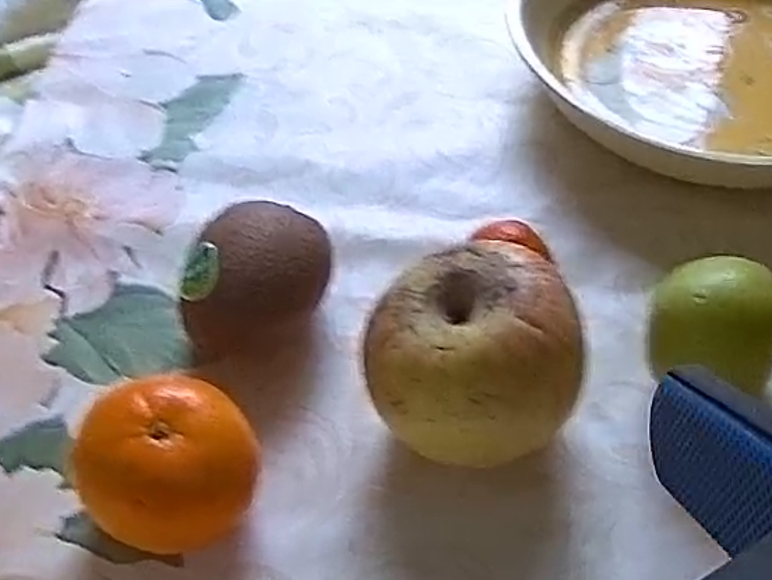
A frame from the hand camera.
**If the image is cropped to the columns between its right edge and the yellow apple seen at (473, 355)'s center, is the kiwi seen at (257, 278)'s center inside the crop?**
no

**Loading items starting from the right side of the image, is the yellow apple seen at (473, 355) loaded after or before the kiwi seen at (257, 278)?**
before

